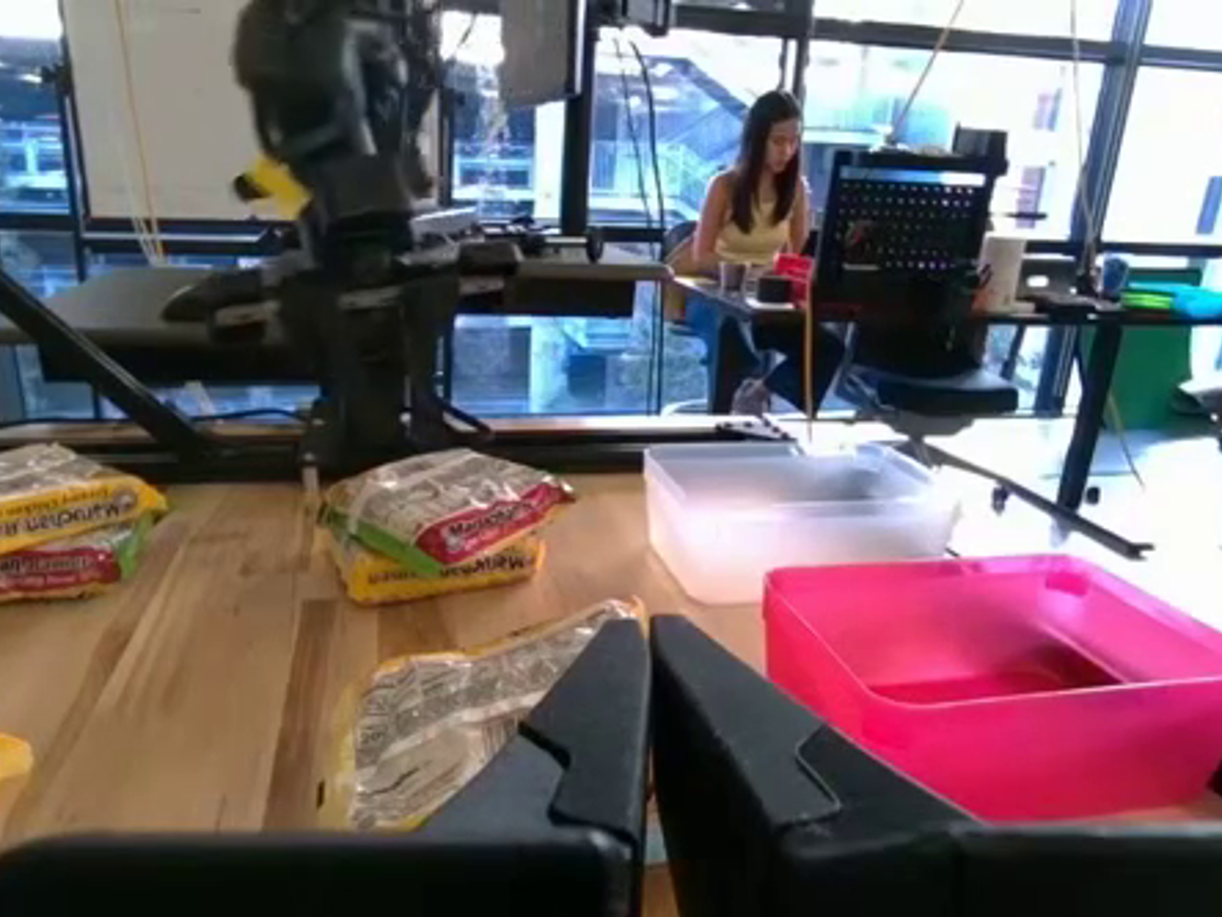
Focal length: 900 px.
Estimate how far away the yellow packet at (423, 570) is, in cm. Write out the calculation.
True size ≈ 11.9 cm
Opposite edges: (339, 569), (537, 572)
Size in the image = √((537 - 339)² + (572 - 569)²) = 198 px
Distance from the camera = focal length × true size / size in the image = 900 × 11.9 / 198 = 54.1 cm
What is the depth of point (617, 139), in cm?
348.2
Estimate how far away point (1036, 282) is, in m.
2.724
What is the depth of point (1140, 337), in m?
3.938
